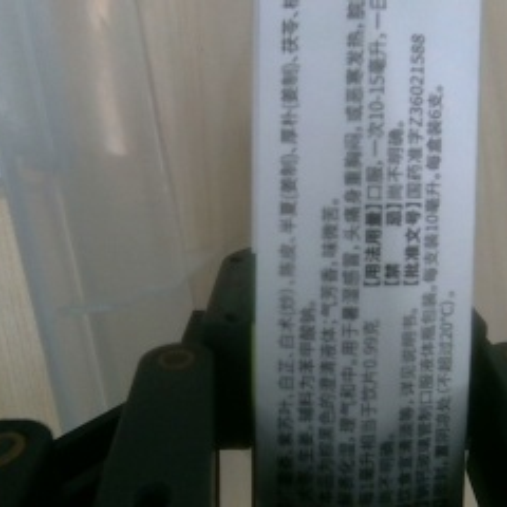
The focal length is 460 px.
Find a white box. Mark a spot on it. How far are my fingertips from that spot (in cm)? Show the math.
Where the fingertips would meet: at (316, 280), depth ≈ 11.2 cm
White box: at (362, 212), depth ≈ 6.4 cm
Ahead = object depth − fingertip depth = 6.4 − 11.2 = -4.8 cm
Right of the fingertips ≈ 0.3 cm
Down from the fingertips ≈ -1.2 cm
Total distance = √(ahead² + right² + down²) = √((-4.8)² + 0.3² + (-1.2)²) = 5.0 cm
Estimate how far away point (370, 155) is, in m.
0.063
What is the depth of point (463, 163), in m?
0.064
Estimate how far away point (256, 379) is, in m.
0.067
